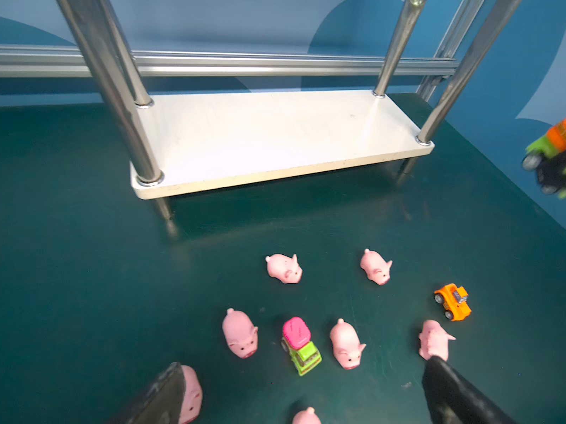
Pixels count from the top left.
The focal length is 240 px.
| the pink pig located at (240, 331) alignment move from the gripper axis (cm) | 6.3 to the left, 11.1 down |
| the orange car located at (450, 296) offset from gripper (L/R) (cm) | 20.7 to the right |
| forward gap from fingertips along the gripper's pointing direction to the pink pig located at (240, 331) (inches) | 4.8 |
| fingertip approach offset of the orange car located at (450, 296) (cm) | 19.4 |
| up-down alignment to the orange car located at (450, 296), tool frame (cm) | 13.1 down |
